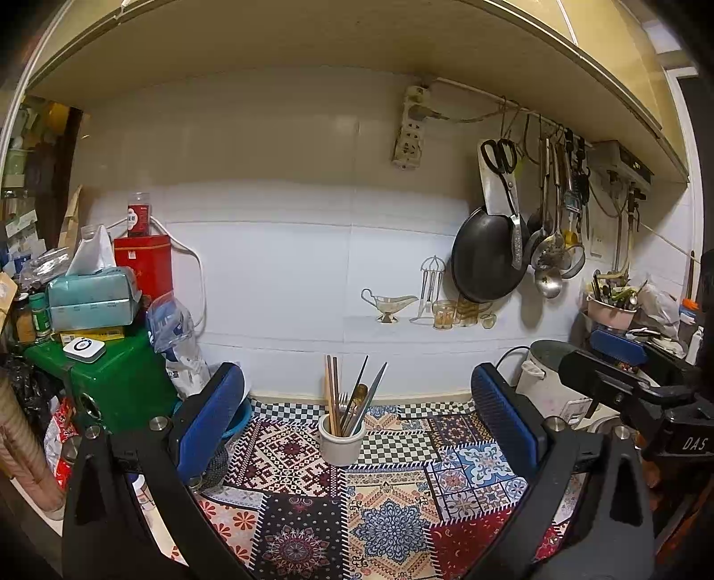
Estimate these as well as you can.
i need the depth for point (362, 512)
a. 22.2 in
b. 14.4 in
b
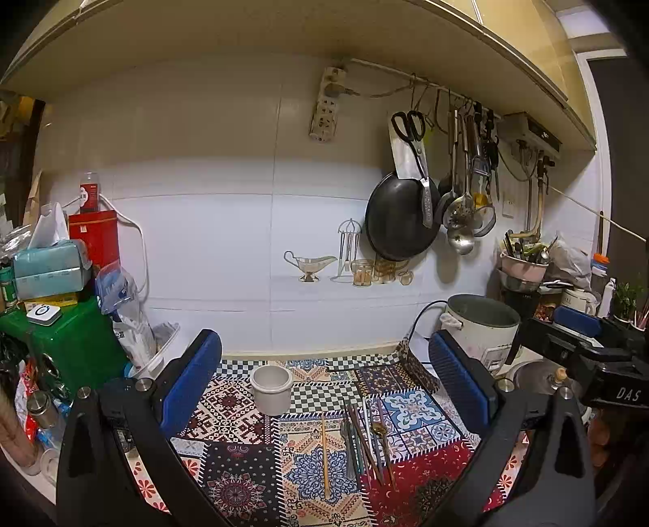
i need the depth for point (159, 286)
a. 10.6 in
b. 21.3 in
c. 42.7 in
b
